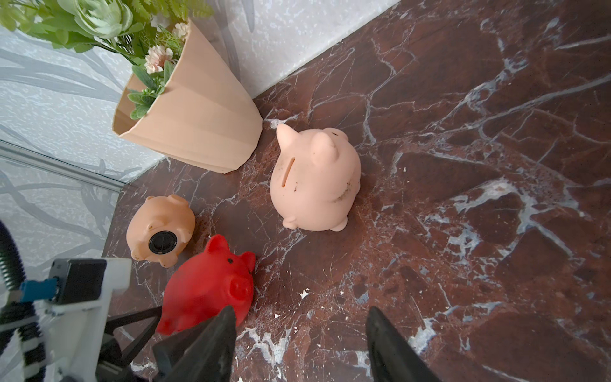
What depth would a depth sensor at the camera report for the surface at (336, 137)? Round it.
23 cm.
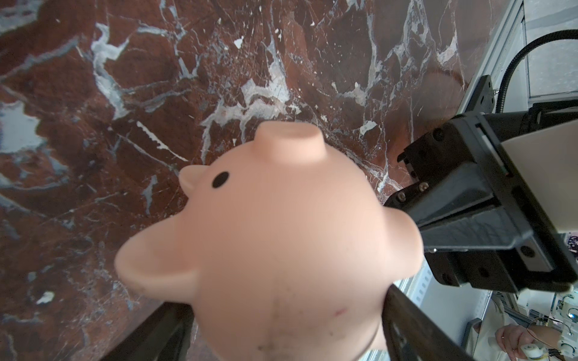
What depth would a depth sensor at the camera report for the surface at (386, 334)? Round it.
9 cm.
